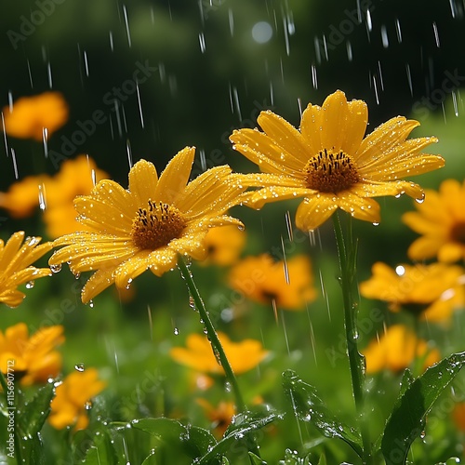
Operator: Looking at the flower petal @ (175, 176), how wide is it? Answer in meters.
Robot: I'd put it at 0.009m.
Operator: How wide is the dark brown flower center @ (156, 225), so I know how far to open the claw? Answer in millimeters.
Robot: The dark brown flower center @ (156, 225): about 18mm.
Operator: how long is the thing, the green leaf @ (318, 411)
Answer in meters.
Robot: Around 0.034m, longest side.
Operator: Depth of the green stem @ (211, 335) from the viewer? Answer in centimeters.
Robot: Estimated at 41.3cm.
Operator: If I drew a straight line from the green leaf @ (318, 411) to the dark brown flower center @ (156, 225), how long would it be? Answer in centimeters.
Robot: Approximately 8.0cm.
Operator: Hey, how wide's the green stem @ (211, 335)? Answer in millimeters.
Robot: That'd be about 3mm.
